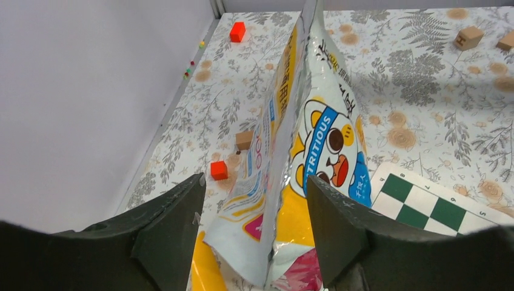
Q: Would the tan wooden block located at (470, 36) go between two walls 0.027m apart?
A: nope
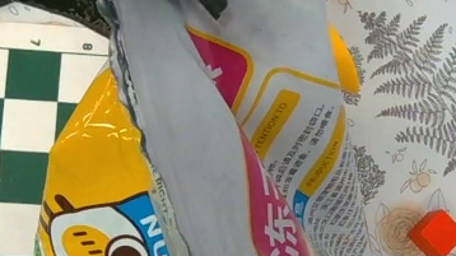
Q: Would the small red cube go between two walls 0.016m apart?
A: nope
